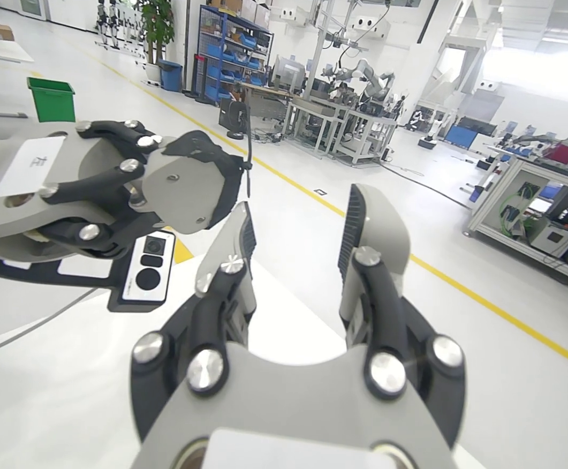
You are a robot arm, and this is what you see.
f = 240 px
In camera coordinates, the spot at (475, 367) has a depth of 128 cm.
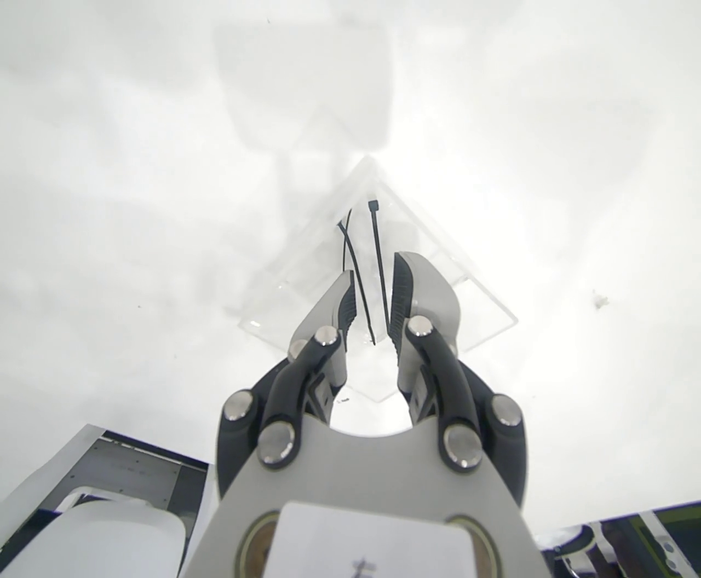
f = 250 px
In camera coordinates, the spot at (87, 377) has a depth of 20 cm.
